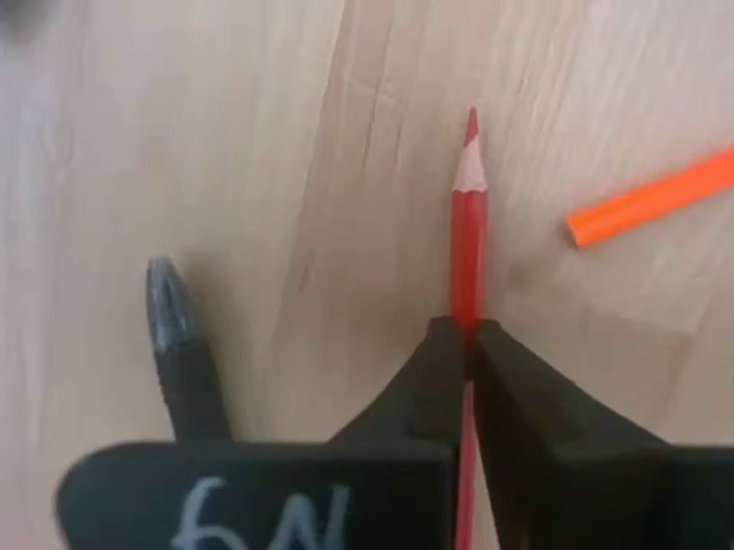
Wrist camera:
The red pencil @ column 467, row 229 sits 1 inch from the gripper's fingertips.
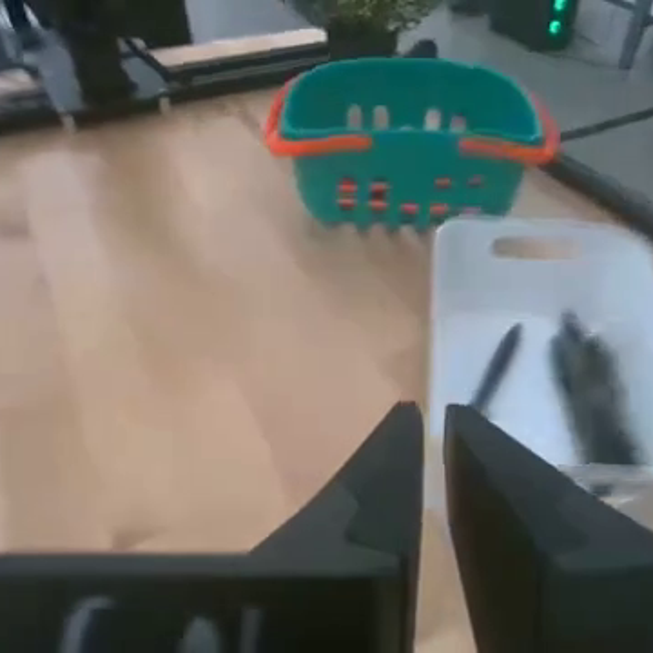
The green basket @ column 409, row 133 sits 15 inches from the gripper's fingertips.
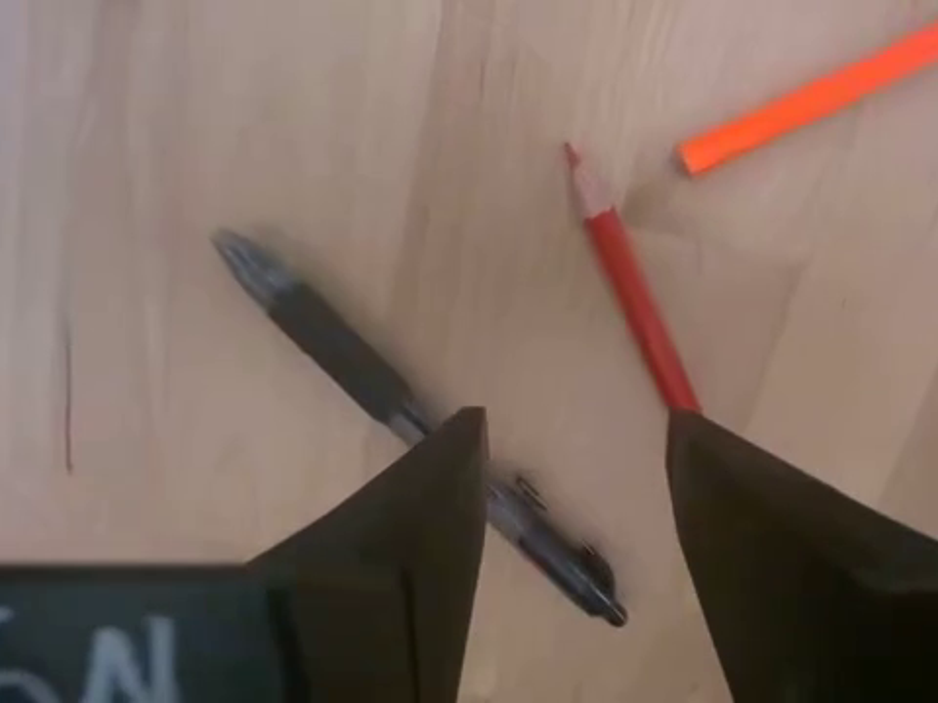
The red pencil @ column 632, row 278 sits 2 inches from the gripper's fingertips.
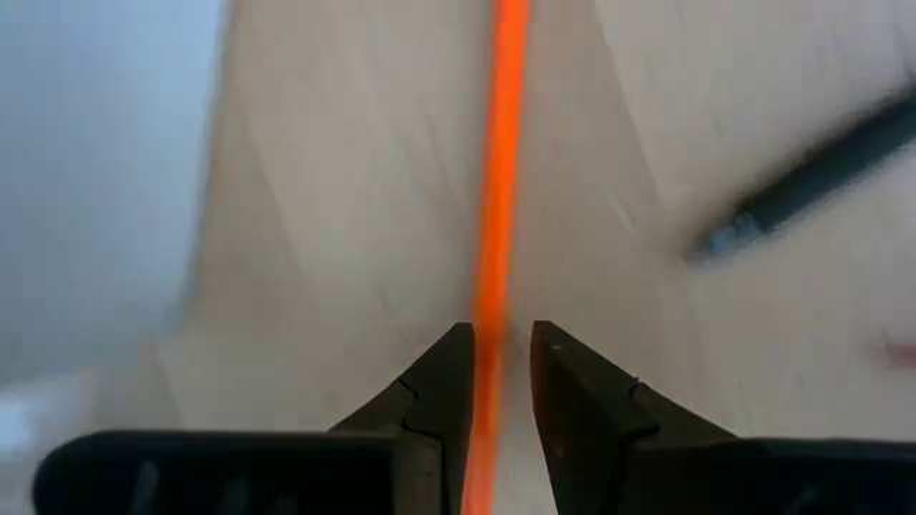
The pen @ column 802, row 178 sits 3 inches from the gripper's fingertips.
